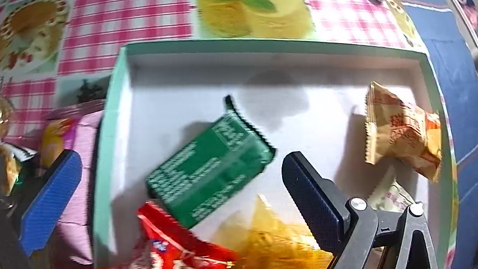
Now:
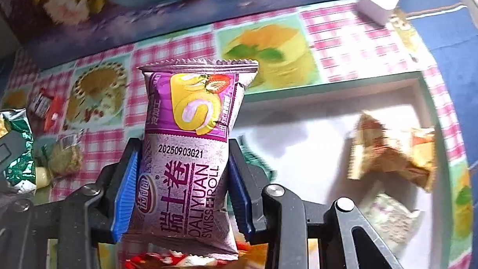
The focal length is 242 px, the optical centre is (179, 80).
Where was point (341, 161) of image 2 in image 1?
[348, 141]
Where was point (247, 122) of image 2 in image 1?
[233, 79]
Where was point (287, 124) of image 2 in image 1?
[284, 88]
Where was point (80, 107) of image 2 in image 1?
[6, 50]
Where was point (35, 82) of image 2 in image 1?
out of view
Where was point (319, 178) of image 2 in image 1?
[323, 160]
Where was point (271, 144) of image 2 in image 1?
[266, 111]
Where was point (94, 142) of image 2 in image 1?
[17, 96]
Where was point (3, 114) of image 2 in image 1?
moved
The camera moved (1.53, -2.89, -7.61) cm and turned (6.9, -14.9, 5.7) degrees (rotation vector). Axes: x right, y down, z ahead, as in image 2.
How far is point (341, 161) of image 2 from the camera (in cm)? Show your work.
Same point in image 1: (348, 141)
Lens distortion: too large to triangulate
Estimated depth ~ 18.1 cm
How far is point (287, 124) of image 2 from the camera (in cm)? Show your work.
Same point in image 1: (284, 88)
Lens distortion: too large to triangulate
Estimated depth ~ 22.2 cm
